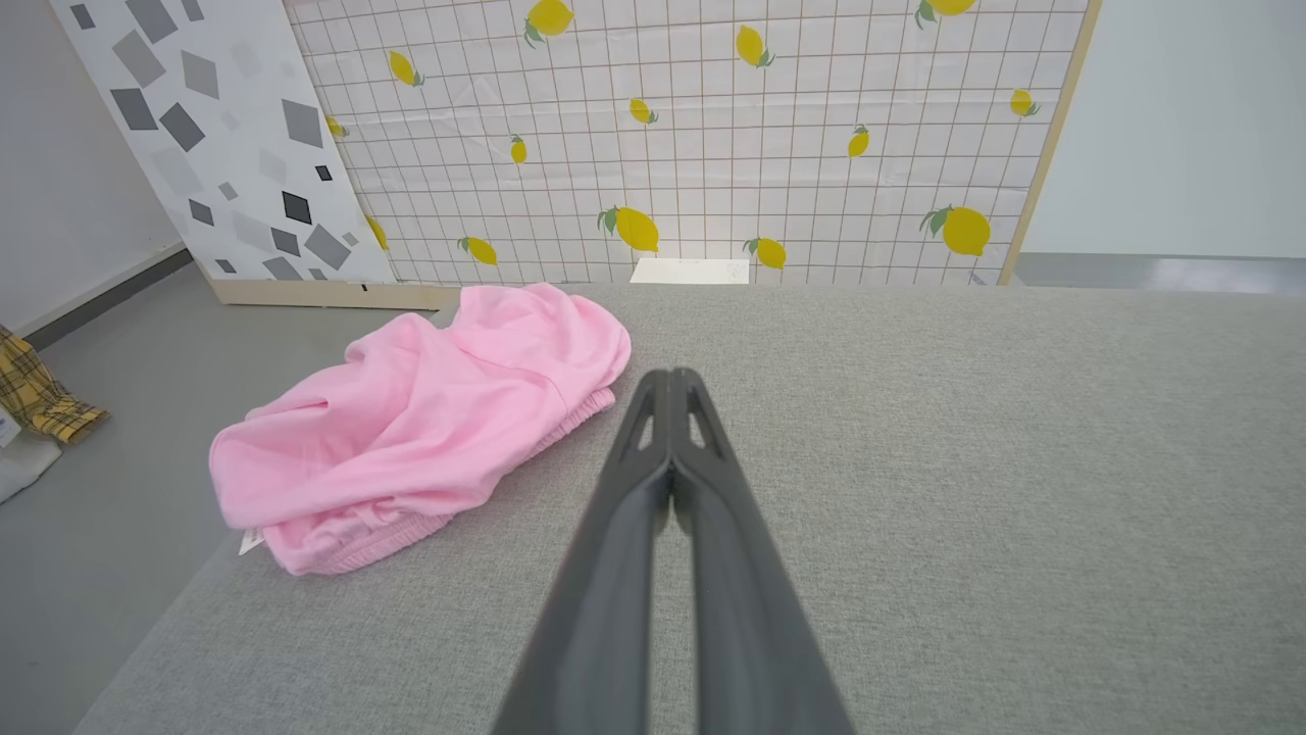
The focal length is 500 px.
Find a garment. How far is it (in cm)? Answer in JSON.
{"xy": [379, 450], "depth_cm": 24.5}
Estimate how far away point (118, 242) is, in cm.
130.5
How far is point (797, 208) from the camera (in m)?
0.87
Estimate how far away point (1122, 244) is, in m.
0.96
